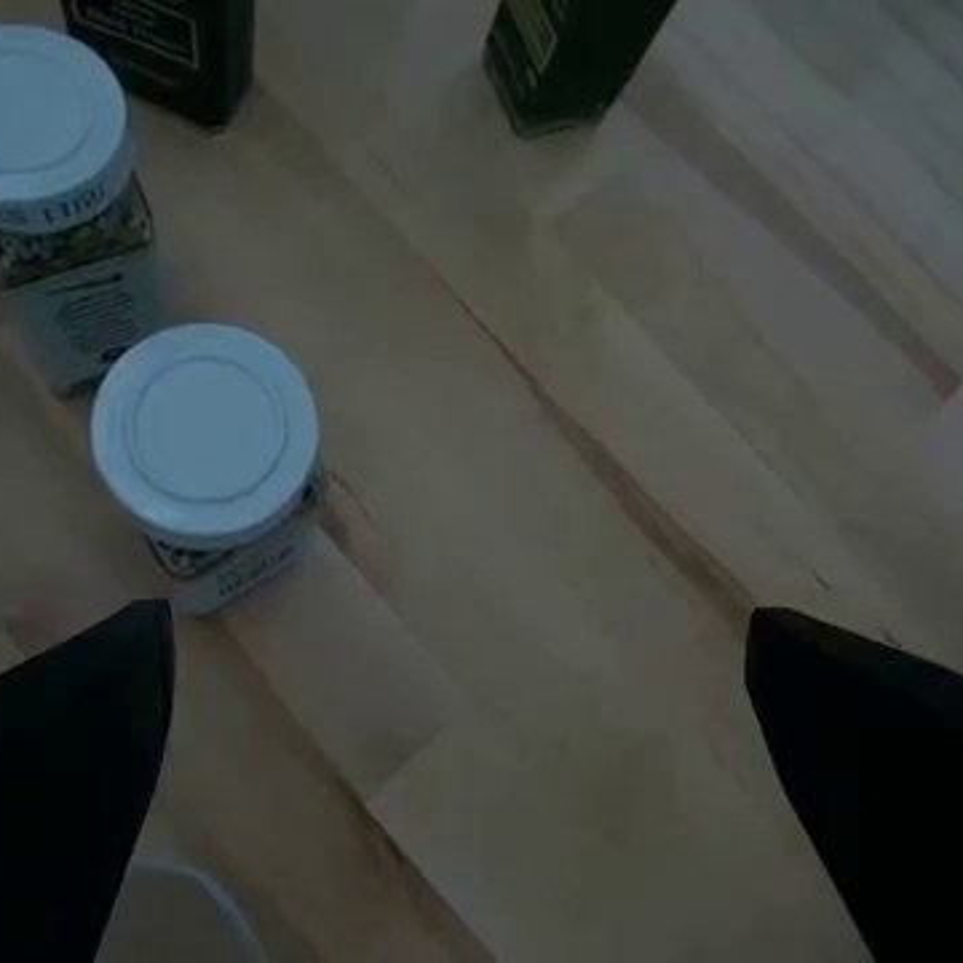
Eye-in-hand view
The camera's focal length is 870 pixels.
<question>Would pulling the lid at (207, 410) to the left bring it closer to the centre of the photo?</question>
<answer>no</answer>
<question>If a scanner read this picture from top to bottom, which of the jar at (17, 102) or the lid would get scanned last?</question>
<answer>the lid</answer>
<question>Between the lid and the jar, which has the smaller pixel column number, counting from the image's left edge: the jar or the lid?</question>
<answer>the jar</answer>
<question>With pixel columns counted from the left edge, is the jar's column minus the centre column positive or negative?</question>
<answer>negative</answer>
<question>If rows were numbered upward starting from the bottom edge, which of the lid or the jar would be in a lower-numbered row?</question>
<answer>the lid</answer>
